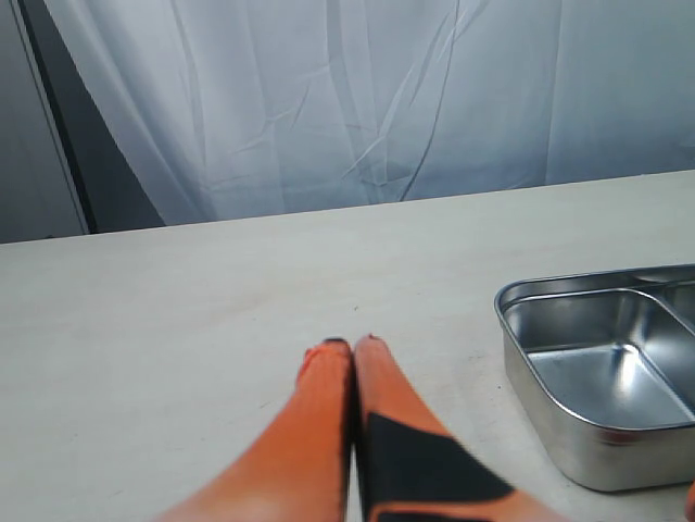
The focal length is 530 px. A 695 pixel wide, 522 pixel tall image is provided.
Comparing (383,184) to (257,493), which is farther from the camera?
(383,184)

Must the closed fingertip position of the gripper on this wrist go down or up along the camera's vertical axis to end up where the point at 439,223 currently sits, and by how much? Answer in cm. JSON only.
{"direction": "up", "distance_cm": 4.9}

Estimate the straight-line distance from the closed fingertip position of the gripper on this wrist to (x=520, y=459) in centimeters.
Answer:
27.4

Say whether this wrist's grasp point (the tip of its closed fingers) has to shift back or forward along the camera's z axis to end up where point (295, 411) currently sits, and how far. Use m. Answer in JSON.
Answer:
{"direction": "back", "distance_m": 0.034}

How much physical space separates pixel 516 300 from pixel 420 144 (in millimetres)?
417

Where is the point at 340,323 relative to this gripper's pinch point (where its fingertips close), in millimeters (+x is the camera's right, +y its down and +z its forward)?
(-7, 47, 365)

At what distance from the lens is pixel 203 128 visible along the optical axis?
29.15 inches

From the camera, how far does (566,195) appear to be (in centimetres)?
70.6

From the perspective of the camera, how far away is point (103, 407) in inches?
16.20

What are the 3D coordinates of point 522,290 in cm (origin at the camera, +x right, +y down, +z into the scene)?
(13.4, 4.1, 40.9)

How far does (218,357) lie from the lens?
0.454 meters

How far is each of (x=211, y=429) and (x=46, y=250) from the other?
0.407 meters

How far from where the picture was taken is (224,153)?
2.485ft

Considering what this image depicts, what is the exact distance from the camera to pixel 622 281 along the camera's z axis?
1.359ft

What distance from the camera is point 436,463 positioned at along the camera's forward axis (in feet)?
0.231

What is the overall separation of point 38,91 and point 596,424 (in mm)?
954

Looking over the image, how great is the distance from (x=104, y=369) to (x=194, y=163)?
381mm

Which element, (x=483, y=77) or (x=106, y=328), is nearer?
(x=106, y=328)

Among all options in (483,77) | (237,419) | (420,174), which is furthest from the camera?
(420,174)

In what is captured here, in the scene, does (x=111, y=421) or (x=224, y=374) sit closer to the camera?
(x=111, y=421)

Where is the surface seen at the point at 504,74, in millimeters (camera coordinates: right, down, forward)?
(220, -227, 750)

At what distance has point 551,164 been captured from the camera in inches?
32.19

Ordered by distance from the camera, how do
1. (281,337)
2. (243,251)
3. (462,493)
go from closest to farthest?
(462,493) < (281,337) < (243,251)

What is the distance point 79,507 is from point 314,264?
12.31 inches

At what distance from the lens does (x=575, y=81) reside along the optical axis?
764mm

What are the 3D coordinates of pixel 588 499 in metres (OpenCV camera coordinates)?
(0.142, 0.154, 0.317)

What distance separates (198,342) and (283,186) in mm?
353
